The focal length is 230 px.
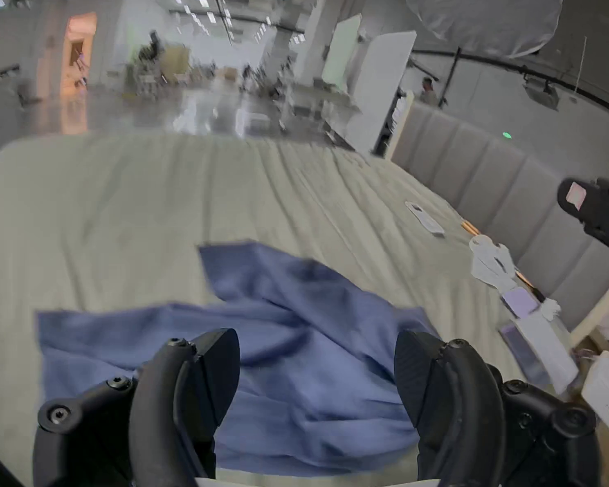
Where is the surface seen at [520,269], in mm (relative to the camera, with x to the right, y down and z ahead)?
(696, 99, 534)

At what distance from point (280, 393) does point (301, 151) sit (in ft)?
2.773

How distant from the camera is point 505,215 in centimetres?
58.4

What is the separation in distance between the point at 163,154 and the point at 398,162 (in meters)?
1.011

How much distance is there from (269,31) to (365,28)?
269.1 cm

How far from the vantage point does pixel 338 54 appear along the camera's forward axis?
9.998 ft

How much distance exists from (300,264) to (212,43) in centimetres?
732.4

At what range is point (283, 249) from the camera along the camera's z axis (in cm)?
40.0

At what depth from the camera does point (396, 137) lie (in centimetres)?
103.7

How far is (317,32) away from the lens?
3921 millimetres

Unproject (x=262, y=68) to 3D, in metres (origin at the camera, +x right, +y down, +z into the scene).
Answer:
(-1.291, -4.975, 5.360)

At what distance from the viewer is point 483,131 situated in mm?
625

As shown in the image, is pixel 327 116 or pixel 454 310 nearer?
pixel 454 310

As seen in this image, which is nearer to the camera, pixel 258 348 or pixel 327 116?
pixel 258 348

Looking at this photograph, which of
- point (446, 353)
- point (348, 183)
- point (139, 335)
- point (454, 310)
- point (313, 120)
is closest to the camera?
point (446, 353)

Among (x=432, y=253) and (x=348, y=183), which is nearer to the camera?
(x=432, y=253)

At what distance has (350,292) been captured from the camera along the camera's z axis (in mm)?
322

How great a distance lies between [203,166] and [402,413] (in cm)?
67.2

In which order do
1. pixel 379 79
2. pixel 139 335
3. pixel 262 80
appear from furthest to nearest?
1. pixel 262 80
2. pixel 379 79
3. pixel 139 335

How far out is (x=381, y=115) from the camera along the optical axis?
93.29 inches

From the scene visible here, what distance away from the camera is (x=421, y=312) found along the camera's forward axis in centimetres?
34.1

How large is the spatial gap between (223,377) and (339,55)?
4.346 m

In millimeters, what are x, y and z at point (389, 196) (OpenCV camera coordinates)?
(277, -153, 718)
